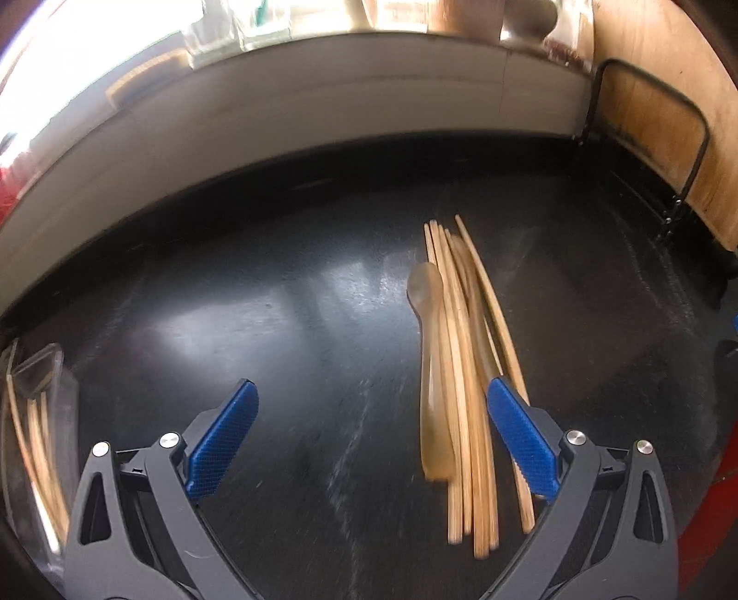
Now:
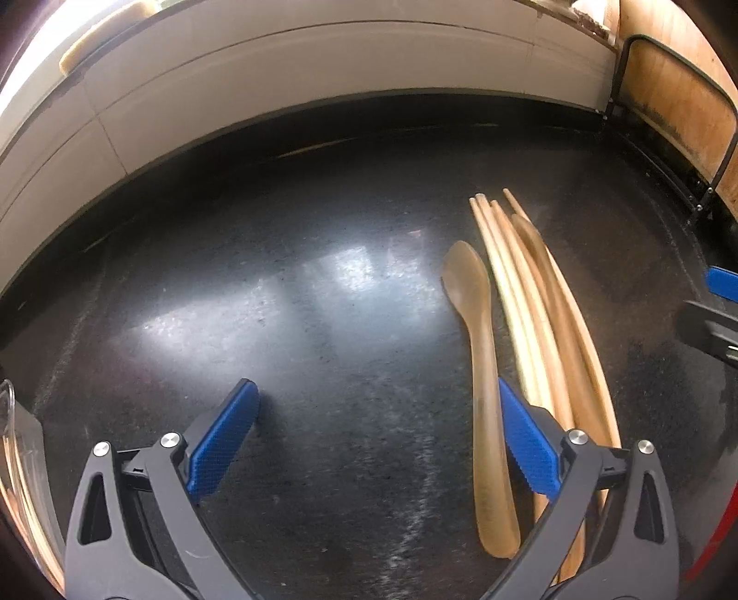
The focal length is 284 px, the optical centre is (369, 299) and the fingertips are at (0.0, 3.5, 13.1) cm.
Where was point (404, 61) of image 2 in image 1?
[391, 110]
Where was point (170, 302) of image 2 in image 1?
[191, 305]
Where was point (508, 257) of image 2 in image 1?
[445, 274]
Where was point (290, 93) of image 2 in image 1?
[300, 138]
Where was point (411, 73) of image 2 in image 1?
[397, 119]
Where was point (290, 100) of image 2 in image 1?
[300, 145]
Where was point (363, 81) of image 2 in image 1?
[358, 128]
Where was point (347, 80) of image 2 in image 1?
[344, 127]
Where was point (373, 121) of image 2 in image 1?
[365, 161]
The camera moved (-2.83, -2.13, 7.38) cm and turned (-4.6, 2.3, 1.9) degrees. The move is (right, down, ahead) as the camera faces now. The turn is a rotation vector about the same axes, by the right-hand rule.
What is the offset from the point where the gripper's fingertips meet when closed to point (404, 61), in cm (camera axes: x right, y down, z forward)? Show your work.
Match in image 1: (391, 110)
Lens distortion: too large to triangulate
Estimated depth ≈ 19.2 cm
Right of the camera ≈ 3.2 cm
Down from the camera ≈ -22.0 cm
From the fingertips = (right, down, depth) - fingertips = (3.2, -22.0, 19.2) - (0.0, 3.5, 13.1) = (3.2, -25.5, 6.1) cm
Between the fingers? no
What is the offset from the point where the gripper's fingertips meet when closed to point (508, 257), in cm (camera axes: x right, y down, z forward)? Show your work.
Match in image 1: (445, 274)
Lens distortion: too large to triangulate
Estimated depth ≈ 14.3 cm
Right of the camera ≈ 7.7 cm
Down from the camera ≈ -2.3 cm
From the fingertips = (right, down, depth) - fingertips = (7.7, -2.3, 14.3) - (0.0, 3.5, 13.1) = (7.7, -5.8, 1.2) cm
Between the fingers? no
